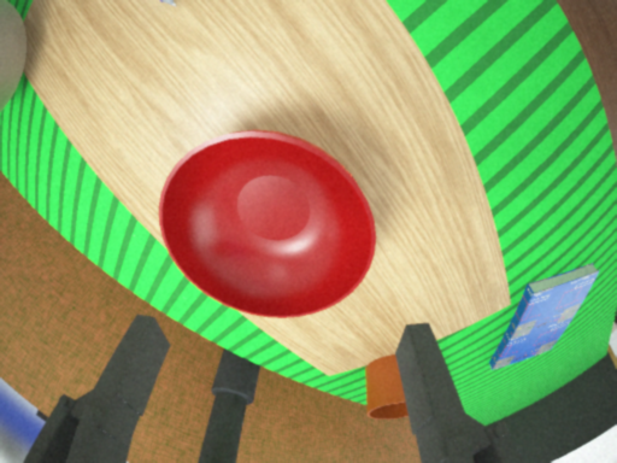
Is the separation between the bowl seen at x=266, y=224 and the camera under 120 mm?
A: No
B: Yes
Answer: A: No
The bowl seen at x=266, y=224 is how far from the book seen at x=544, y=315?
A: 677 mm
B: 401 mm
Answer: B: 401 mm
What's the range from the camera to the spot at pixel x=283, y=185?
A: 369 mm
B: 642 mm
C: 1116 mm
D: 212 mm
Answer: D: 212 mm
Which object lies further away from the lens, the spot at pixel x=259, y=105 or the book seen at x=544, y=315?
A: the book seen at x=544, y=315
B: the spot at pixel x=259, y=105
Answer: A: the book seen at x=544, y=315
How far does the camera sit from the spot at pixel x=28, y=296?
A: 548 mm
B: 335 mm
Answer: B: 335 mm
